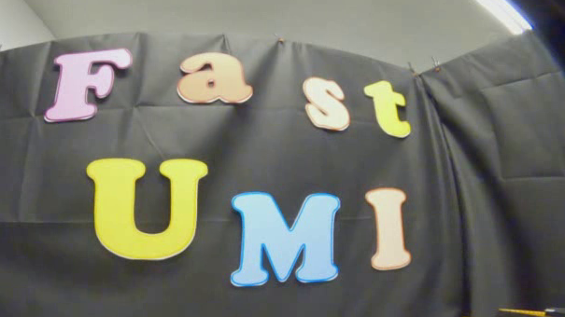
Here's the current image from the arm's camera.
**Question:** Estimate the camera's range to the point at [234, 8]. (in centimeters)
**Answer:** Around 252.7 cm.

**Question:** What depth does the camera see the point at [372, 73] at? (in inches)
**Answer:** About 53.2 in.

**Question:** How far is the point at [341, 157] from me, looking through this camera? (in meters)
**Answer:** Roughly 1.096 m from the viewpoint.

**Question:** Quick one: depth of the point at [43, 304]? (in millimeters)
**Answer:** Around 581 mm.

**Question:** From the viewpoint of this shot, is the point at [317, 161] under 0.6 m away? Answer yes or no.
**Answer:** No

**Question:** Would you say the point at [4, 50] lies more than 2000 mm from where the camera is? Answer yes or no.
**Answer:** No

